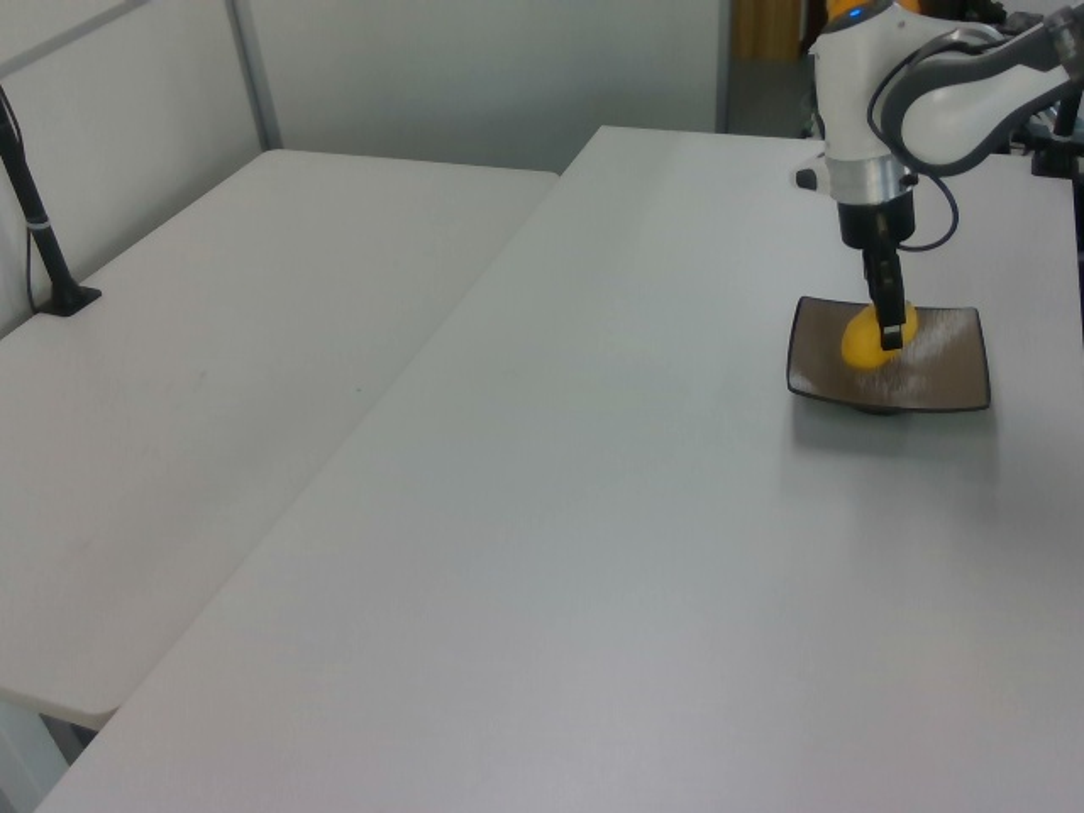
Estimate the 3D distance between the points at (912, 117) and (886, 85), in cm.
10.1
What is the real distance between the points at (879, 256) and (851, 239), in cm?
3.5
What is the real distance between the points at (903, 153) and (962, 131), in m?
0.05
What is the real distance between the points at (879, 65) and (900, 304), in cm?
24.5
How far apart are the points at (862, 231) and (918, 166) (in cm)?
15.0
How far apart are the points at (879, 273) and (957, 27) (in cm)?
24.8
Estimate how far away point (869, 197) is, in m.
1.04
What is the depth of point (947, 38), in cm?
94.8
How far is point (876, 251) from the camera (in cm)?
107.5
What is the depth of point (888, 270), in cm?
107.4
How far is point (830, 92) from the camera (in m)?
1.00
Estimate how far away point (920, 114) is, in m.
0.89
